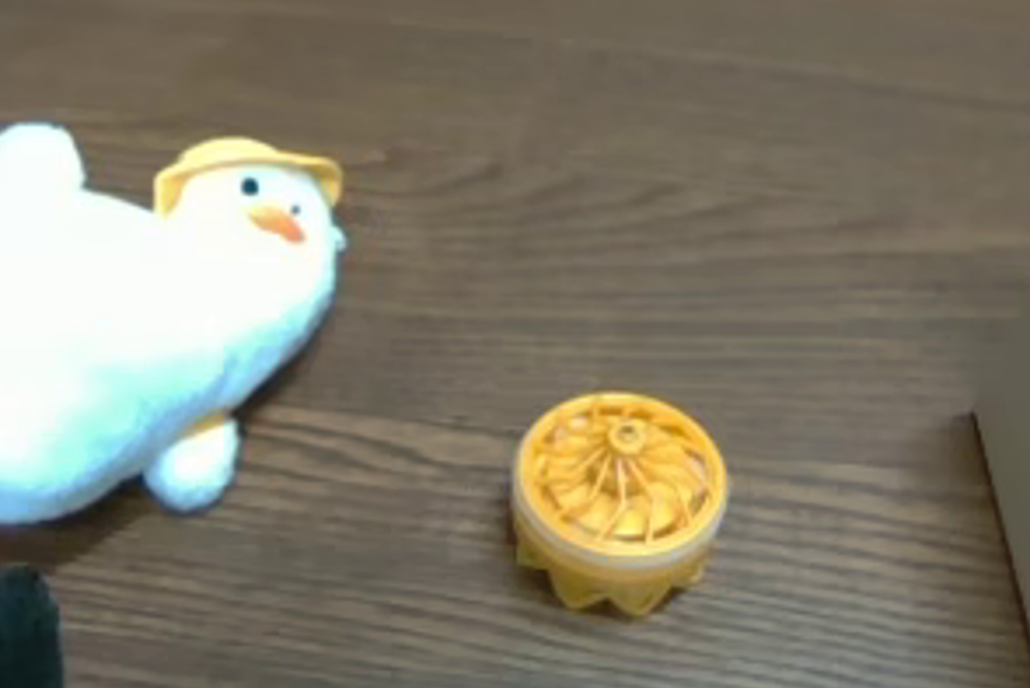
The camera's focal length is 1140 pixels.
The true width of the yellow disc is 49 mm.
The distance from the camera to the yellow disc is 266 mm.
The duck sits 237 mm from the camera.
